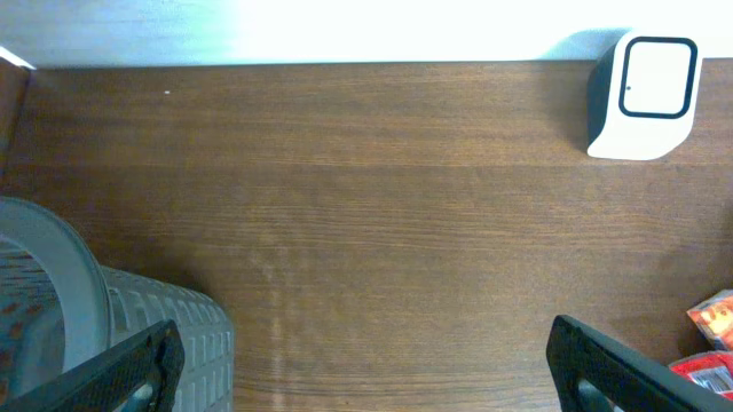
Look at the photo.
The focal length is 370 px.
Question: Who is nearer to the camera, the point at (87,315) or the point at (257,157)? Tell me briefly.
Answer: Should be the point at (87,315).

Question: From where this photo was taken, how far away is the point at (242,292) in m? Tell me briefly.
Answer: The camera is 0.44 meters from the point at (242,292).

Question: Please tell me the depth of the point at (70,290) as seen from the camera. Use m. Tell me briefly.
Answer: Estimated at 0.17 meters.

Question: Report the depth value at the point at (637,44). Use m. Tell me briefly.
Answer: Estimated at 0.40 meters.

